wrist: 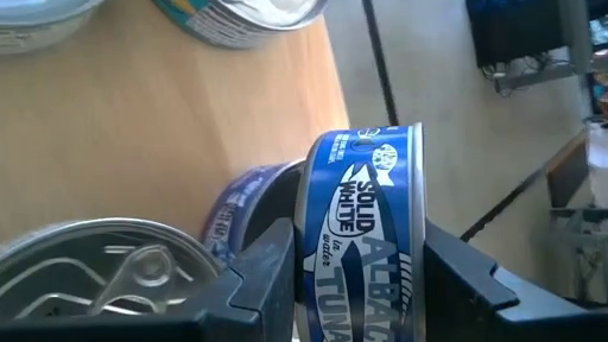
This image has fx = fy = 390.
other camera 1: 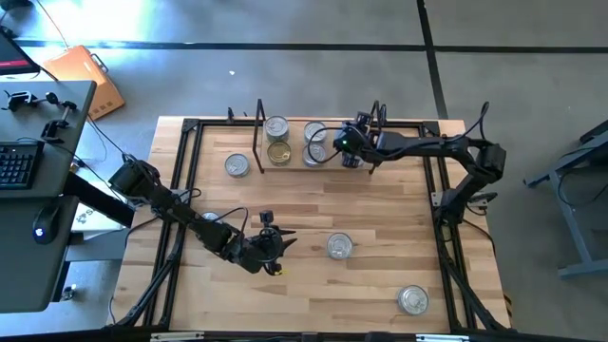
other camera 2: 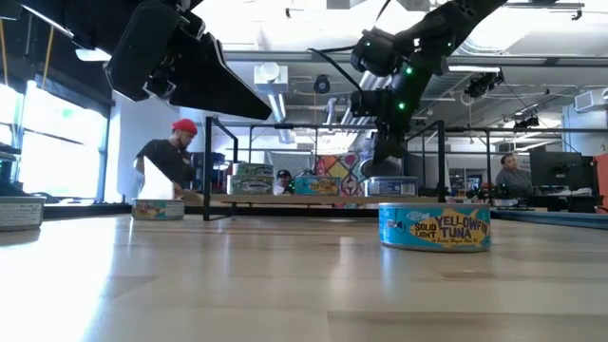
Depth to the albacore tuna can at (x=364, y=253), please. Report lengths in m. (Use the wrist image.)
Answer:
0.09 m.
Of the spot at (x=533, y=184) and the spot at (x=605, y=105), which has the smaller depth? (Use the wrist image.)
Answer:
The spot at (x=533, y=184).
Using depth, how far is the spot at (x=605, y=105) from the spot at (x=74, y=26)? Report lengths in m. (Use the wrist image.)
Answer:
4.61 m.
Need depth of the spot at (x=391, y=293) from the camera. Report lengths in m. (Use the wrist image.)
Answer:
0.09 m.
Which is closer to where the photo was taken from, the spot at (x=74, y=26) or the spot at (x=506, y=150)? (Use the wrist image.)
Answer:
The spot at (x=74, y=26).
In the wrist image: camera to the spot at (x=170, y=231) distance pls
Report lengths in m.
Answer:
0.13 m.
